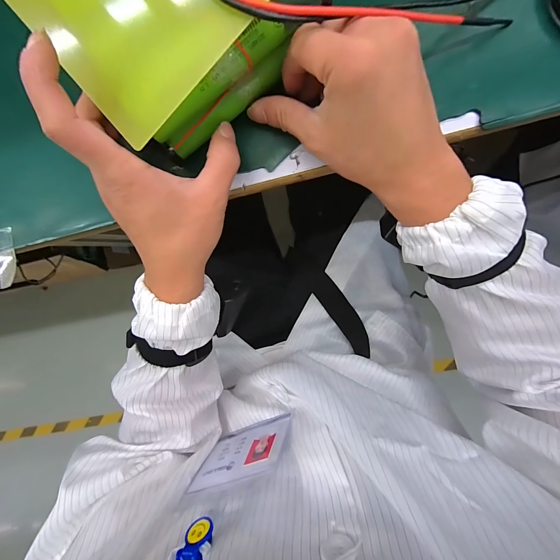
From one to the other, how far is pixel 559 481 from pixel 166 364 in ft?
0.920

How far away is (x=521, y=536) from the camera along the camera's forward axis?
160 millimetres

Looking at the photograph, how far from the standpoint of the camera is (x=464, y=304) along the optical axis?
0.225 metres

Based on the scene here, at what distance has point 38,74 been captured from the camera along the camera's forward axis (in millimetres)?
144

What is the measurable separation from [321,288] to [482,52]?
0.900 ft

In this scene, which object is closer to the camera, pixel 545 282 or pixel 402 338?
pixel 545 282

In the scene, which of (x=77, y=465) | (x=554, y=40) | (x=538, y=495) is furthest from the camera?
(x=77, y=465)

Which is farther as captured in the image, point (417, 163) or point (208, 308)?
point (208, 308)

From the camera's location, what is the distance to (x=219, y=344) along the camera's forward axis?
0.414 m

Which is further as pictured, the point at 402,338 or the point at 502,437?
the point at 402,338

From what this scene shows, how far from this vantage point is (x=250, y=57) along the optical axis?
0.567 ft

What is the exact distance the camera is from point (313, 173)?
23.4cm

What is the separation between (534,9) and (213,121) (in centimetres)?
23.8

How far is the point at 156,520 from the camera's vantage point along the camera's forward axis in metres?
0.222

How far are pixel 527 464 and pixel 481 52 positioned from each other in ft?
0.942

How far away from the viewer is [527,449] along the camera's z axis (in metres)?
0.191

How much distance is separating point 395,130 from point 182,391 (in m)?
0.257

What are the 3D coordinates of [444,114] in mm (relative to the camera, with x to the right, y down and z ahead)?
(122, -123, 214)

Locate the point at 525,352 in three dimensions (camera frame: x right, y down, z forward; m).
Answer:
(0.181, 0.053, 0.212)

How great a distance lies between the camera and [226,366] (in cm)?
40.0

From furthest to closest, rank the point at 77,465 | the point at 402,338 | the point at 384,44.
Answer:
the point at 402,338
the point at 77,465
the point at 384,44

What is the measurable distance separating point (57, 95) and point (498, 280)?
294 millimetres

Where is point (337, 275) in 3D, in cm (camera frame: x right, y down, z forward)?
(7.9, -0.6, 40.0)
